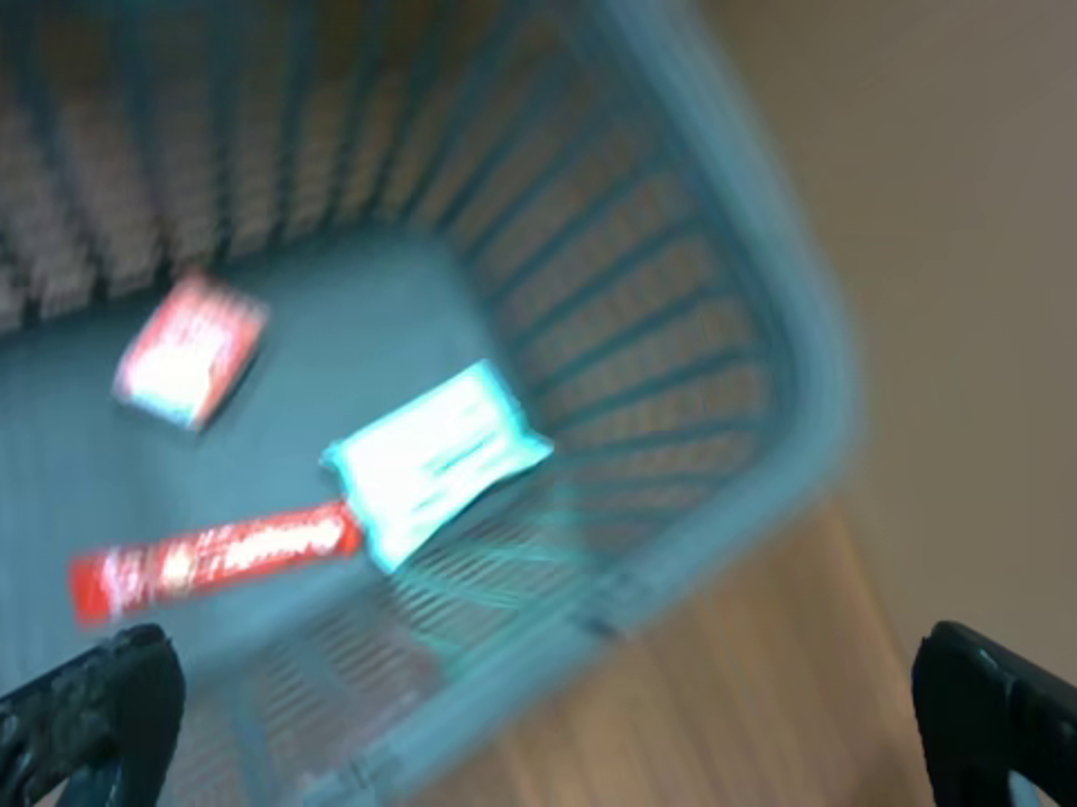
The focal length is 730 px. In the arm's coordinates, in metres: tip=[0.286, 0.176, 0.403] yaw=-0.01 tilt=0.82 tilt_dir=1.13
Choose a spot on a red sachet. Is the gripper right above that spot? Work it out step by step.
Red sachet: at (129, 579)
Spot straight below the gripper: (284, 615)
Offset right in the picture ~ -0.084 m
Offset up in the picture ~ 0.018 m
Picture right, in the arm's axes = (cos(yaw), sin(yaw)) = (cos(-0.01), sin(-0.01)) = (1.000, -0.010)
Picture up, in the arm's axes = (-sin(yaw), cos(yaw)) = (0.010, 1.000)
Move = offset right * picture right + offset up * picture up = -0.084 * (1.000, -0.010) + 0.018 * (0.010, 1.000) = (-0.084, 0.019) m
Target = tip + move = (0.286, 0.176) + (-0.084, 0.019) = (0.202, 0.195) m
Length of the move = sqrt((-0.084)**2 + 0.019**2) = 0.086 m
Lined up (within 0.02 m)? 0.086 >= 0.02, so no
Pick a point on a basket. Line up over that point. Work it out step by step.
Basket: at (467, 175)
Spot straight below the gripper: (284, 615)
Offset right in the picture ~ 0.074 m
Offset up in the picture ~ 0.271 m
Picture right, in the arm's axes = (cos(yaw), sin(yaw)) = (cos(-0.01), sin(-0.01)) = (1.000, -0.010)
Picture up, in the arm's axes = (-sin(yaw), cos(yaw)) = (0.010, 1.000)
Move = offset right * picture right + offset up * picture up = 0.074 * (1.000, -0.010) + 0.271 * (0.010, 1.000) = (0.077, 0.270) m
Target = tip + move = (0.286, 0.176) + (0.077, 0.270) = (0.363, 0.446) m
Length of the move = sqrt(0.077**2 + 0.270**2) = 0.281 m
Lined up already (within 0.02 m)? 0.281 >= 0.02, so no
